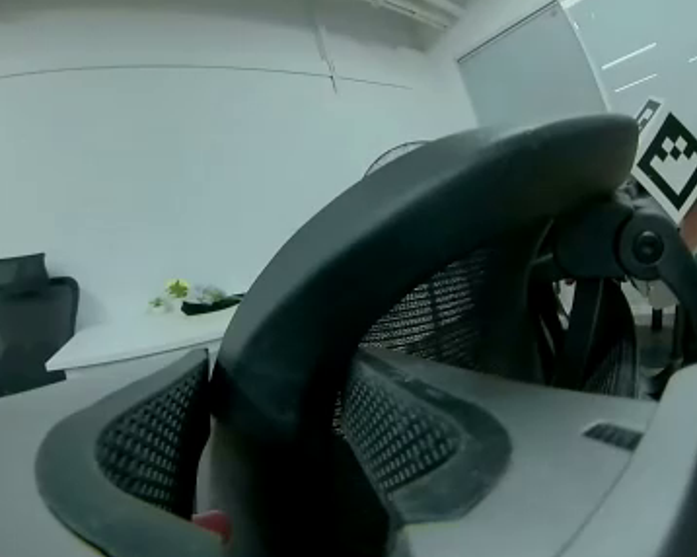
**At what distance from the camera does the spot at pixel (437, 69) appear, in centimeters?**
about 297.5 centimeters

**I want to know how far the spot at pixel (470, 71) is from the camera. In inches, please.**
about 107.6 inches

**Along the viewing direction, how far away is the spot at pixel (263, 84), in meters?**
about 1.801 meters

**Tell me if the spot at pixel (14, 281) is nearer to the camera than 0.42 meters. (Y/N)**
N

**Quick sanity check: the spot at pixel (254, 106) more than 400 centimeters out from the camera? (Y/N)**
N

